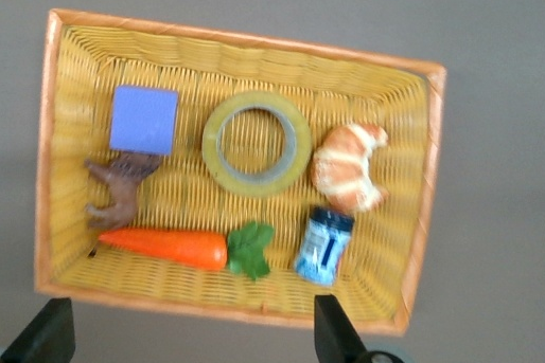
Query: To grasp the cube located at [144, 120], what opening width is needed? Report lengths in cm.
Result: Around 6.0 cm, I'd say.
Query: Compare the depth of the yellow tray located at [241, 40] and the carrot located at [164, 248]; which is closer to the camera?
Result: Looks like the yellow tray.
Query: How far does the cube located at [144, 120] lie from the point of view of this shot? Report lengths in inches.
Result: It's about 15.5 in away.
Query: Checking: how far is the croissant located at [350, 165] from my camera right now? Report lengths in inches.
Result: 16.9 in from the camera.
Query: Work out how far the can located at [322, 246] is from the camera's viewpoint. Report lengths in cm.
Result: Around 43.6 cm.
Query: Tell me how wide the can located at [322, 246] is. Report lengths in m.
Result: Around 0.043 m, I'd say.
